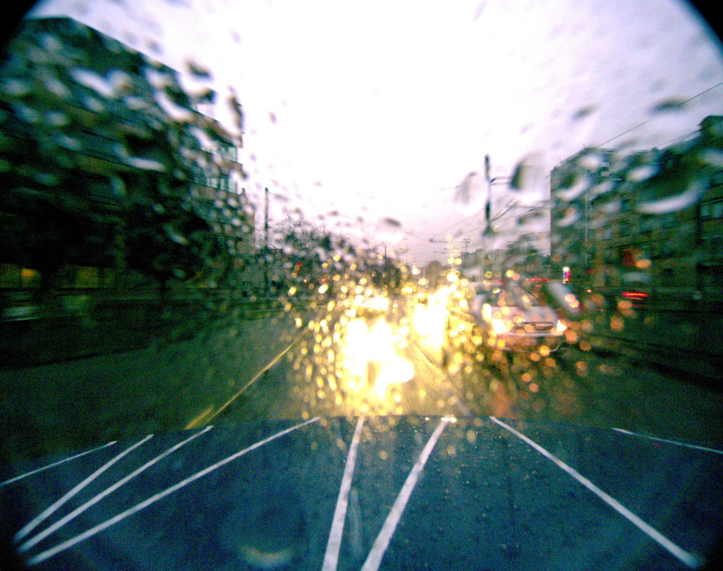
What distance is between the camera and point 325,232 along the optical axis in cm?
2605

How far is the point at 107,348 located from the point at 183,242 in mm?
12430

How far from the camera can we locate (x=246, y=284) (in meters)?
50.3

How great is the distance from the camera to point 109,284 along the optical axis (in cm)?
2084

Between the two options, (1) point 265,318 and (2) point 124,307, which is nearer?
(1) point 265,318

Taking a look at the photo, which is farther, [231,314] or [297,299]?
[297,299]

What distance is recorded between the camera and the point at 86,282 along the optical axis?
786 inches

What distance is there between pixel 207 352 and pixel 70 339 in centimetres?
491

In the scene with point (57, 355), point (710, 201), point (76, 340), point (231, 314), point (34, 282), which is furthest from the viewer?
point (710, 201)

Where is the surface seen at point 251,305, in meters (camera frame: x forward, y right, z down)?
(20.95, -9.23, 1.38)

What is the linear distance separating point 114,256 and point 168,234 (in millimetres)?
9421

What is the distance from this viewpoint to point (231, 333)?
8.92 m

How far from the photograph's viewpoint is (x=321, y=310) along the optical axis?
18199mm

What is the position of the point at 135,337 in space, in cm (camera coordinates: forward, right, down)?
(816, -729, 157)

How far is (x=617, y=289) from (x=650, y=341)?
39.8m

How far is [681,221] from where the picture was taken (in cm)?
2914

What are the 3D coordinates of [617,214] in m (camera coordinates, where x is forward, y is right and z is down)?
(36.29, 36.39, -10.52)

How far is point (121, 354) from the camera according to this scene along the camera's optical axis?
5894 millimetres

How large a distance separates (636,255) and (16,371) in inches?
2059

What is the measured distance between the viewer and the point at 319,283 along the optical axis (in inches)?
1994

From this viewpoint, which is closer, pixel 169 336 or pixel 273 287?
pixel 169 336

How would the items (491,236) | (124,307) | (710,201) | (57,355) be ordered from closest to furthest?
(57,355) → (491,236) → (124,307) → (710,201)

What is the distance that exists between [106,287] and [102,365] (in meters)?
21.9
